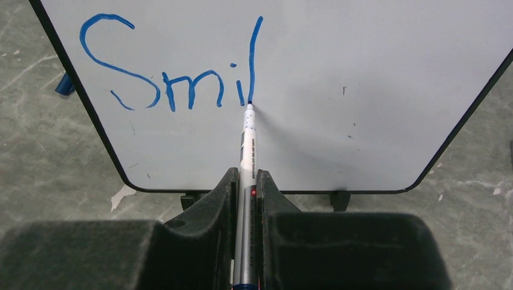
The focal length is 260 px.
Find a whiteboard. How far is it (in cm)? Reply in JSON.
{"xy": [372, 72], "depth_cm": 17.7}
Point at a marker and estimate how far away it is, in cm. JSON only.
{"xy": [248, 183], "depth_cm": 13.7}
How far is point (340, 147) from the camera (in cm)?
22.7
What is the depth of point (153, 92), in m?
0.186
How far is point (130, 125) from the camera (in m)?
0.207
